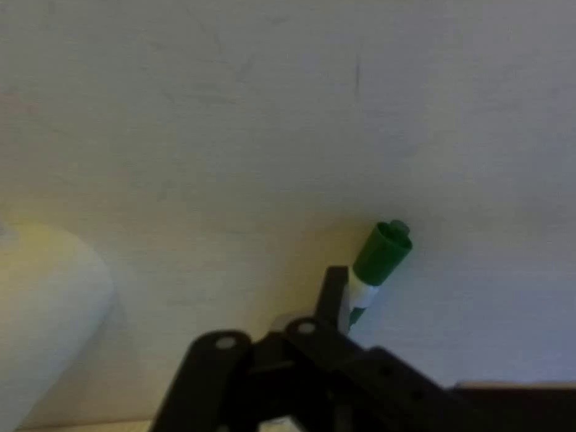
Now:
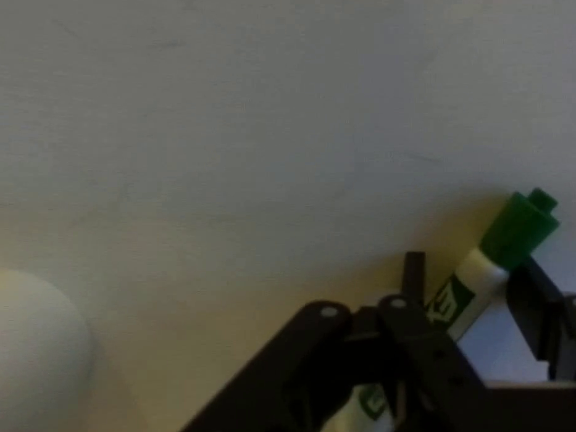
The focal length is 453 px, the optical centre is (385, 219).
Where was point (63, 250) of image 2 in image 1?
[104, 223]
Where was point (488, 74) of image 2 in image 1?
[450, 171]
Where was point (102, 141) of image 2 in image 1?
[150, 152]
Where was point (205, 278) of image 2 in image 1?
[206, 267]
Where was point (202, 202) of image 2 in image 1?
[215, 212]
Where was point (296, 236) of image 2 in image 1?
[281, 253]
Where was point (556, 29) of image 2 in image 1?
[508, 150]
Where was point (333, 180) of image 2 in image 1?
[318, 219]
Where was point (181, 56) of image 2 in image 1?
[222, 106]
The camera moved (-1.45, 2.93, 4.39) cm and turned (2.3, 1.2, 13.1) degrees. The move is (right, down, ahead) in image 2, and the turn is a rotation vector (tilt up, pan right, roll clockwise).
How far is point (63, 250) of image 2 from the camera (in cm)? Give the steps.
In image 1: (104, 223)
Lens distortion: small
Without the rotation = (104, 223) rotated by (-2.3, -1.2, -13.1) degrees = (100, 307)
Shift in y = 307 - 250 = 57 px
Pixels from centre = 307 - 219 = 88 px
Depth = (focal length * move down - pixels from centre * move ahead) / shift = (453 * 2.93 - 88 * 4.39) / 57 = (1327.29 - 386.32) / 57 = 940.97 / 57 = 16.5 cm
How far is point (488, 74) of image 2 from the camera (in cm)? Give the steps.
In image 1: (450, 171)
Lens distortion: small
Without the rotation = (450, 171) rotated by (-2.3, -1.2, -13.1) degrees = (430, 177)
Shift in y = 177 - 74 = 103 px
Pixels from centre = 177 - 219 = -42 px
Depth = (focal length * move down - pixels from centre * move ahead) / shift = (453 * 2.93 - (-42) * 4.39) / 103 = (1327.29 - (-184.38)) / 103 = 1511.67 / 103 = 14.7 cm
